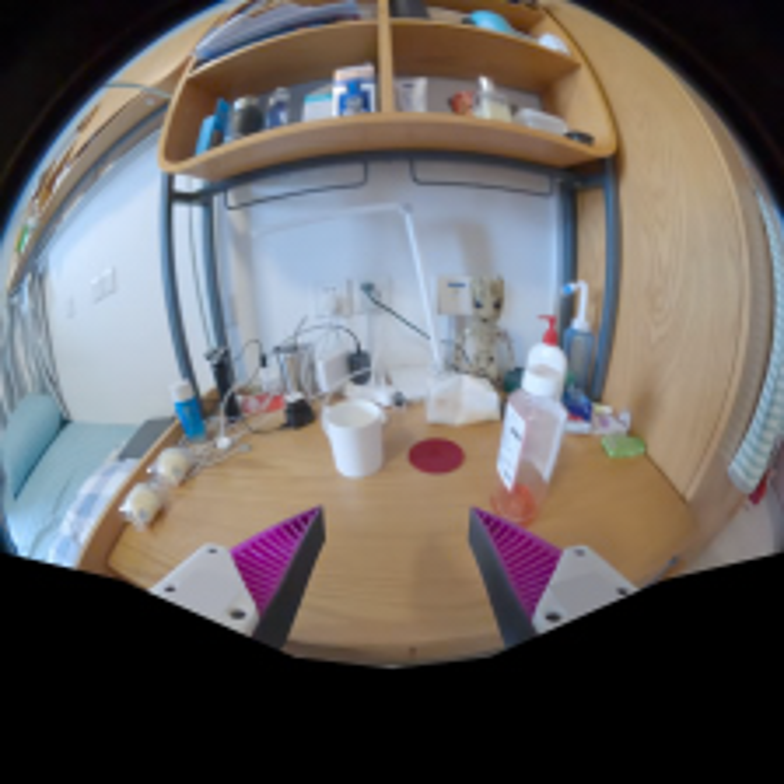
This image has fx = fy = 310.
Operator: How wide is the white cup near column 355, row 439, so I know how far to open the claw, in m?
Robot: 0.071 m
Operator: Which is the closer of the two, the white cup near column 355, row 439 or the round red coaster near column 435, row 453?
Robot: the white cup
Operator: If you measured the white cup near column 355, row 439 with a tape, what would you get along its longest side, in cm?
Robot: 11.3 cm
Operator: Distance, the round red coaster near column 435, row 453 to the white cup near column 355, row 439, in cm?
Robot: 14.2 cm
